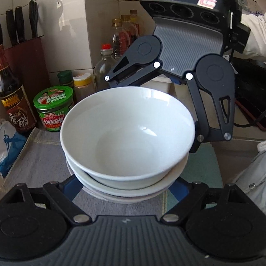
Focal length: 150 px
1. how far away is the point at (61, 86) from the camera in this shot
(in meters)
0.367 meters.
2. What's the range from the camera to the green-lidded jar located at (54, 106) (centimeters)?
30.3 centimeters.
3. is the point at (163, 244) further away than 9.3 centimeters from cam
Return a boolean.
False
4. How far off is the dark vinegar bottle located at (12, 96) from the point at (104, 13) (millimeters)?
382 millimeters.
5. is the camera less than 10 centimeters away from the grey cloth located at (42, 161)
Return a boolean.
False
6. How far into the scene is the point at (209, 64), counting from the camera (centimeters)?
13.3 centimeters.
